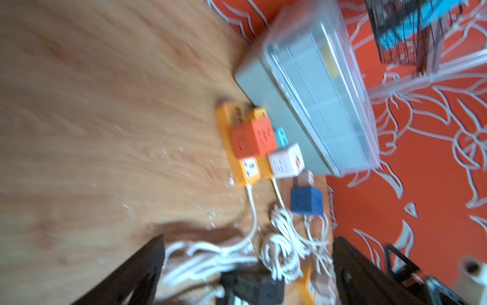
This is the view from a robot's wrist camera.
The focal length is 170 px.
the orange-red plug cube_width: 79 mm
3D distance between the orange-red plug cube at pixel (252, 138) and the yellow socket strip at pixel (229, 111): 76 mm
